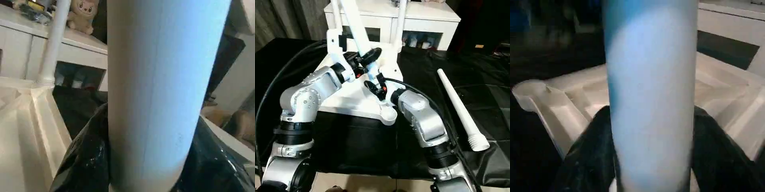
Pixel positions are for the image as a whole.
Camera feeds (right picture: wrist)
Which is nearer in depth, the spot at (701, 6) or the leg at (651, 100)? the leg at (651, 100)
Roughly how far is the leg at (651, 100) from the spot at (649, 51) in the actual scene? 20 millimetres
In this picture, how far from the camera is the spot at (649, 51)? 60 millimetres
